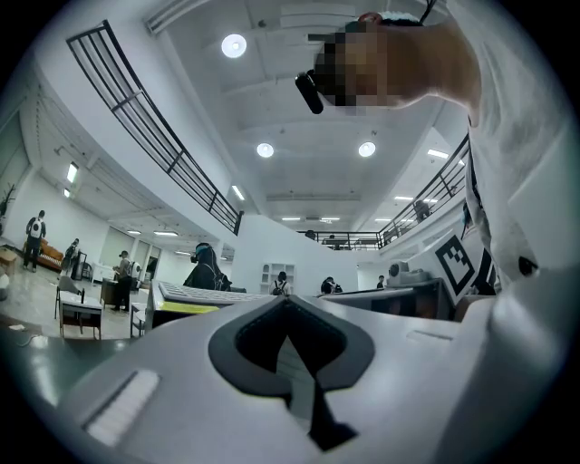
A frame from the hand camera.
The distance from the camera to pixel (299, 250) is 14.5ft.
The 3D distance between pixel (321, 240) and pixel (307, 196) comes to 8.0ft.
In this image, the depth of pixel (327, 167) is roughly 17.3ft.
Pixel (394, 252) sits 14.5ft from the camera.
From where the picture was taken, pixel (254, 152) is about 16.2ft away.
